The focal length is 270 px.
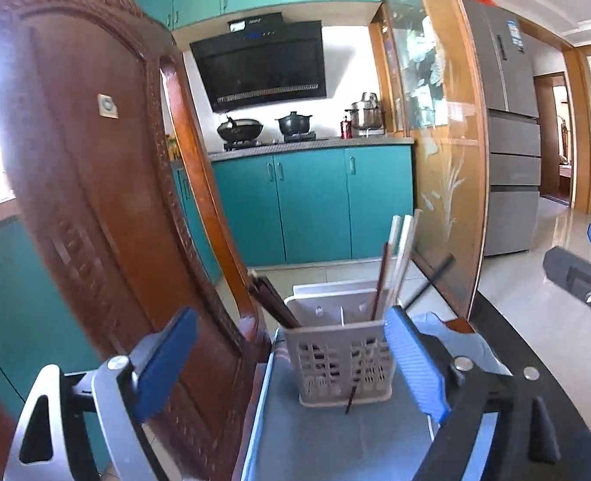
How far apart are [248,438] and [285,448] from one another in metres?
0.055

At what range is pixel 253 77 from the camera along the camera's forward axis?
5.449 ft

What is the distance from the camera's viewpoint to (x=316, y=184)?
1.560 metres

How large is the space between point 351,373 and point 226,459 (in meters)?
0.185

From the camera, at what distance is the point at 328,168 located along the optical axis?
152.7cm

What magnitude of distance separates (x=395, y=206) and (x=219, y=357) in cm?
153.4

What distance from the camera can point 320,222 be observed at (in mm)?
1634

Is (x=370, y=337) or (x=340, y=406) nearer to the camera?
(x=370, y=337)

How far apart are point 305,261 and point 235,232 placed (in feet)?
1.597

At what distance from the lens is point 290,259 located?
5.648 feet

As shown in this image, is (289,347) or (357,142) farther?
(357,142)

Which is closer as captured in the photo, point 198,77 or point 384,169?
point 384,169

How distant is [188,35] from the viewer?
1.453 meters

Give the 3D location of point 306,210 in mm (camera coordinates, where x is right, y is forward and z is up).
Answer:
(64, 1611, 183)

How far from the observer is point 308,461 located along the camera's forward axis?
0.798ft

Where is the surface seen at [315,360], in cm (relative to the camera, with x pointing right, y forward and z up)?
(2.4, 29.8, -14.4)

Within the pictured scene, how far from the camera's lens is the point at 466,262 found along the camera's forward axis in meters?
1.005
